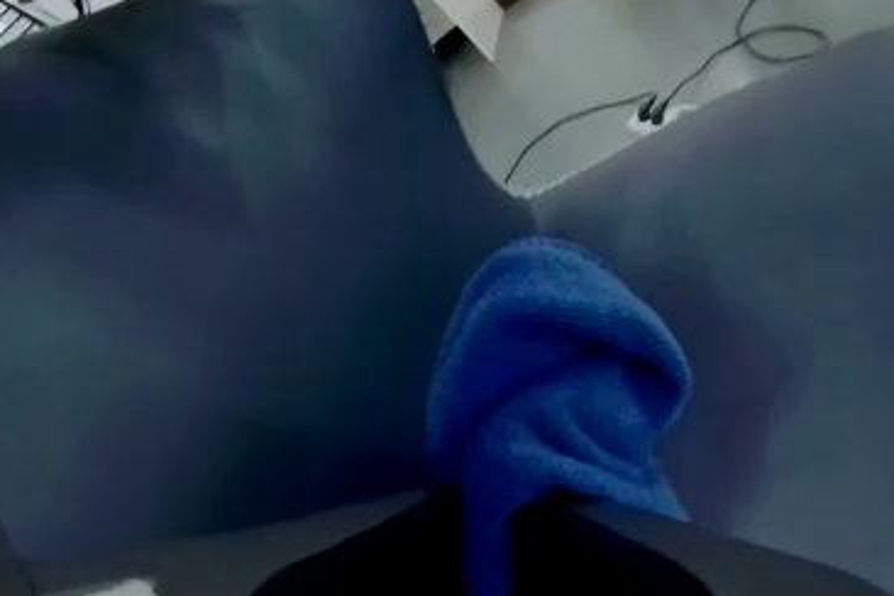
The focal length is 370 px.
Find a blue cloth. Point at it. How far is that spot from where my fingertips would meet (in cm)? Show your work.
Where the fingertips would meet: pixel (472, 489), depth ~ 10.7 cm
Blue cloth: pixel (558, 387), depth ~ 7.6 cm
Forward = object depth - fingertip depth = 7.6 - 10.7 = -3.1 cm
Right of the fingertips ~ 2.0 cm
Down from the fingertips ~ -3.8 cm
Straight-line distance = sqrt(forward**2 + right**2 + down**2) = sqrt((-3.1)**2 + 2.0**2 + (-3.8)**2) = 5.3 cm
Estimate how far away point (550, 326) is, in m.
0.08
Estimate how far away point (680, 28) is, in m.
0.90
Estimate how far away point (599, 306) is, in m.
0.07
